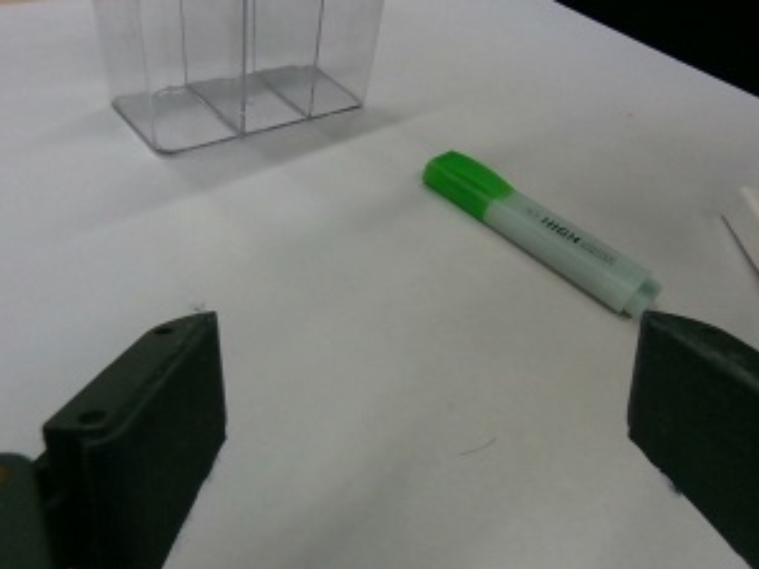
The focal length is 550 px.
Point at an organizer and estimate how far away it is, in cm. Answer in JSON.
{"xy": [226, 69], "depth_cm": 24.4}
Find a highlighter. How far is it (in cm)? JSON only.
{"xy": [560, 246], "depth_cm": 24.4}
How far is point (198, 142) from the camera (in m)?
0.262
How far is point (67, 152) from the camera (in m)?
0.244
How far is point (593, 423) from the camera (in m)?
0.196
